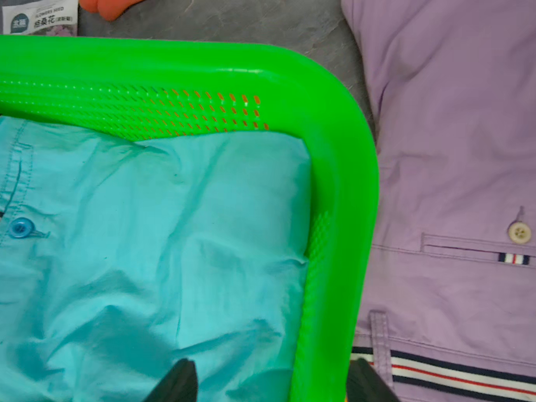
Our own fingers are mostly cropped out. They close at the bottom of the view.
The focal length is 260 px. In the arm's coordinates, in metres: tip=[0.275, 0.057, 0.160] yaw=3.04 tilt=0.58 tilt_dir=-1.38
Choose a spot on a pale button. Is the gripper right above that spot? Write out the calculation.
Pale button: pixel (519, 232)
Spot straight below the gripper: (289, 327)
Error right in the picture ≈ 0.159 m
Error up in the picture ≈ 0.057 m
Picture right, in the arm's axes = (cos(yaw), sin(yaw)) = (cos(3.04), sin(3.04)) = (-0.995, 0.101)
Picture up, in the arm's axes = (-sin(yaw), cos(yaw)) = (-0.101, -0.995)
Move = error right × picture right + error up × picture up = 0.159 × (-0.995, 0.101) + 0.057 × (-0.101, -0.995) = (-0.164, -0.041) m
New position = tip + move = (0.275, 0.057) + (-0.164, -0.041) = (0.111, 0.016) m
Distance to move = √((-0.164)² + (-0.041)²) = 0.169 m
Lined up (within 0.02 m)? 0.169 ≥ 0.02, so no
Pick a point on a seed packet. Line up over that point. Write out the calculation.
Seed packet: pixel (41, 20)
Spot straight below the gripper: (289, 327)
Error right in the picture ≈ -0.300 m
Error up in the picture ≈ 0.297 m
Picture right, in the arm's axes = (cos(yaw), sin(yaw)) = (cos(3.04), sin(3.04)) = (-0.995, 0.101)
Picture up, in the arm's axes = (-sin(yaw), cos(yaw)) = (-0.101, -0.995)
Move = error right × picture right + error up × picture up = -0.300 × (-0.995, 0.101) + 0.297 × (-0.101, -0.995) = (0.269, -0.326) m
New position = tip + move = (0.275, 0.057) + (0.269, -0.326) = (0.544, -0.269) m
Distance to move = √(0.269² + (-0.326)²) = 0.423 m
Lined up already (within 0.02 m)? 0.423 ≥ 0.02, so no
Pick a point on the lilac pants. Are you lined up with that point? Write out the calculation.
Lilac pants: pixel (499, 161)
Spot straight below the gripper: (289, 327)
Error right in the picture ≈ 0.152 m
Error up in the picture ≈ 0.107 m
Picture right, in the arm's axes = (cos(yaw), sin(yaw)) = (cos(3.04), sin(3.04)) = (-0.995, 0.101)
Picture up, in the arm's axes = (-sin(yaw), cos(yaw)) = (-0.101, -0.995)
Move = error right × picture right + error up × picture up = 0.152 × (-0.995, 0.101) + 0.107 × (-0.101, -0.995) = (-0.162, -0.091) m
New position = tip + move = (0.275, 0.057) + (-0.162, -0.091) = (0.113, -0.034) m
Distance to move = √((-0.162)² + (-0.091)²) = 0.186 m
Lined up (within 0.02 m)? 0.186 ≥ 0.02, so no
